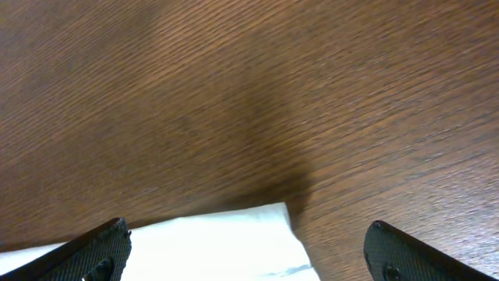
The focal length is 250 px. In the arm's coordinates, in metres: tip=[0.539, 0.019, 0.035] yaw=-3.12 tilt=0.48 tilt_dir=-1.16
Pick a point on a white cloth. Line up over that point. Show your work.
White cloth: at (235, 245)
Going straight down, the gripper lands at: (262, 206)
Gap right in the picture ≈ -0.015 m
Gap up in the picture ≈ -0.023 m
Picture right, in the arm's axes = (cos(yaw), sin(yaw)) = (cos(-3.12), sin(-3.12)) = (-1.000, -0.022)
Picture up, in the arm's axes = (-sin(yaw), cos(yaw)) = (0.022, -1.000)
Move = gap right × picture right + gap up × picture up = -0.015 × (-1.000, -0.022) + (-0.023) × (0.022, -1.000) = (0.014, 0.023) m
Target = tip + move = (0.539, 0.019) + (0.014, 0.023) = (0.553, 0.042) m
Distance to move = √(0.014² + 0.023²) = 0.027 m
Lined up already (within 0.02 m)? 0.027 ≥ 0.02, so no
